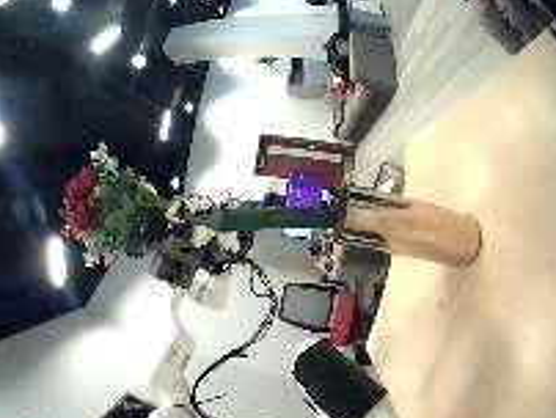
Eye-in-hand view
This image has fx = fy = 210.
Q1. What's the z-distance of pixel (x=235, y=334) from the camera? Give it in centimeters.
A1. 204.7 centimeters

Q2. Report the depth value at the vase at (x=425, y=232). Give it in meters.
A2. 0.306 meters

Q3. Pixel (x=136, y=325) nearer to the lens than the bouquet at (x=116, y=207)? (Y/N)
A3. N

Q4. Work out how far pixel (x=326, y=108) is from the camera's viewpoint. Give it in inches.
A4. 175.5 inches

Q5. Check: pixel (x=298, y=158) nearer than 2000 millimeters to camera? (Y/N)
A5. N

